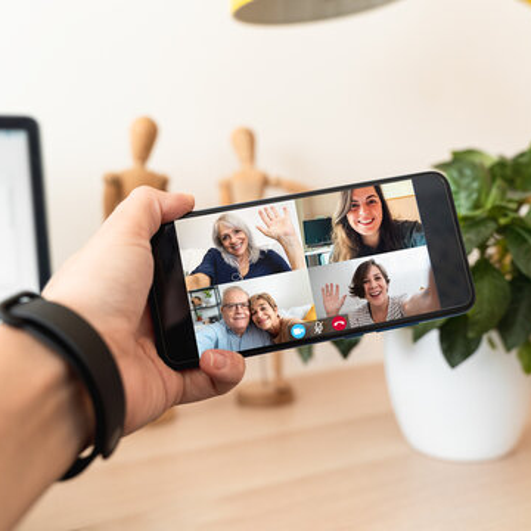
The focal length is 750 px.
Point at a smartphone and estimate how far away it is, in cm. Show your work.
Pixel: (309, 269)
Edge pixels: (149, 298), (459, 239)
Span in the image = sqrt((459 - 149)**2 + (298 - 239)**2) = 316 px
Actual span ~ 16.4 cm
Depth = focal length * actual span / span in the image = 750 * 16.4 / 316 = 38.9 cm
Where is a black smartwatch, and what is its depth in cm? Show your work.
Pixel: (77, 357)
Edge pixels: (14, 295), (123, 429)
Span in the image = sqrt((123 - 14)**2 + (429 - 295)**2) = 173 px
Actual span ~ 7.1 cm
Depth = focal length * actual span / span in the image = 750 * 7.1 / 173 = 30.8 cm
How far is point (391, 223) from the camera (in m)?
0.393
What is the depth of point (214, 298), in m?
0.389
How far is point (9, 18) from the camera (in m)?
0.586
